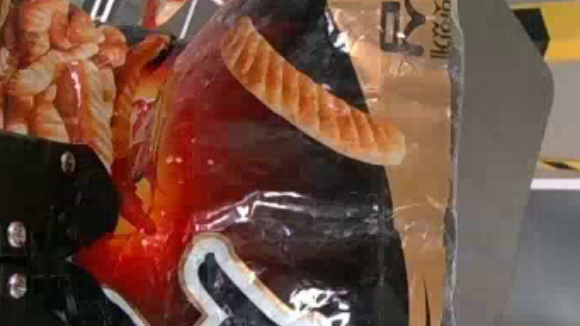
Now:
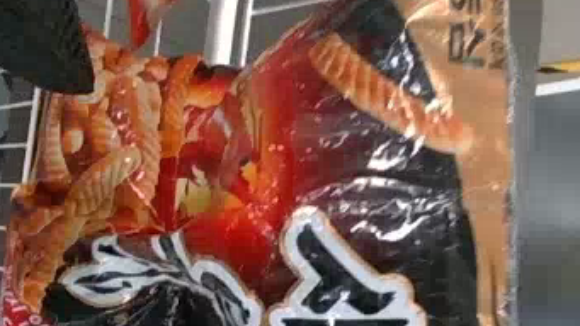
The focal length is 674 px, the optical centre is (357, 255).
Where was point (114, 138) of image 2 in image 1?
moved
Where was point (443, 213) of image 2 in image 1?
moved
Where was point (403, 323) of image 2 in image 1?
moved
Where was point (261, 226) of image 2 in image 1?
moved
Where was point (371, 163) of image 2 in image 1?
moved
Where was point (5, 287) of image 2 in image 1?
moved
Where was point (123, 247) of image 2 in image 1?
moved
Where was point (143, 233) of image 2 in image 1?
moved
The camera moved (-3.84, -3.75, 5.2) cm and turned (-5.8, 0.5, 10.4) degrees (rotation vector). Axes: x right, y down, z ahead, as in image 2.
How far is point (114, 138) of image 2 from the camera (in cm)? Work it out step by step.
Same point in image 1: it moved, so can't triangulate
Depth by eye ≈ 22.7 cm
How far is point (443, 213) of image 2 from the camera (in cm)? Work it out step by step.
Same point in image 1: it moved, so can't triangulate
Depth by eye ≈ 15.5 cm
